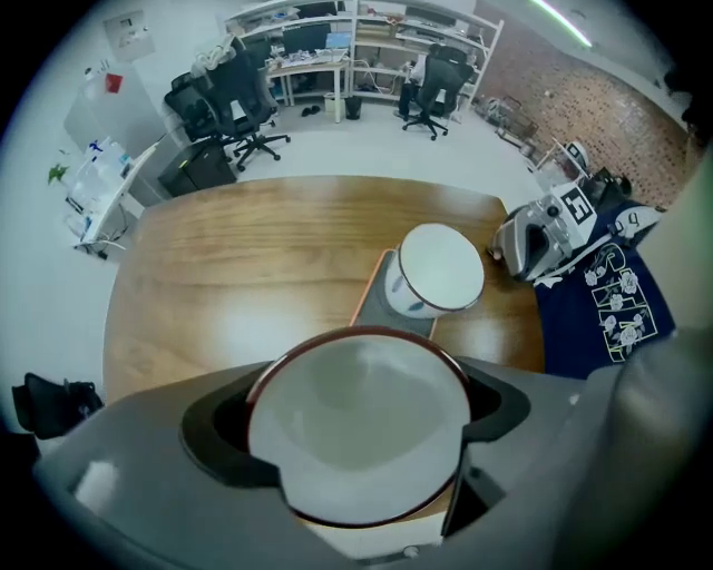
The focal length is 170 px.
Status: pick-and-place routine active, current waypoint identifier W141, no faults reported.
Question: Please compute the straight-line distance between pixel (224, 328) and the white mug near (436, 267). Tell me briefly.
Answer: Estimated: 295 mm.

Question: Estimate depth: pixel (312, 326). Tell me briefly.
Answer: 219 mm or so.

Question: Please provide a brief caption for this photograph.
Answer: Wrist-camera view of a wooden table in an office

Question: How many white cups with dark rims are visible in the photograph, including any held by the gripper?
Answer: Two white cups with dark rims are visible.

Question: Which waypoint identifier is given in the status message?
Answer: The current waypoint identifier is W141.

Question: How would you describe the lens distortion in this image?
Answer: Strong fisheye curvature with dark corners

Question: I'm trying to figure out if the spot near (369, 293) or the white mug near (436, 267) is closer to the camera. Which? Tell me briefly.
Answer: The white mug, by the look of it.

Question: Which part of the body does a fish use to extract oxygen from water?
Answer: A fish uses its gills to extract oxygen from water.

Question: How far is pixel (312, 326) away from the spot near (369, 293)? Answer in a sentence.
Answer: My estimate is 90 mm.

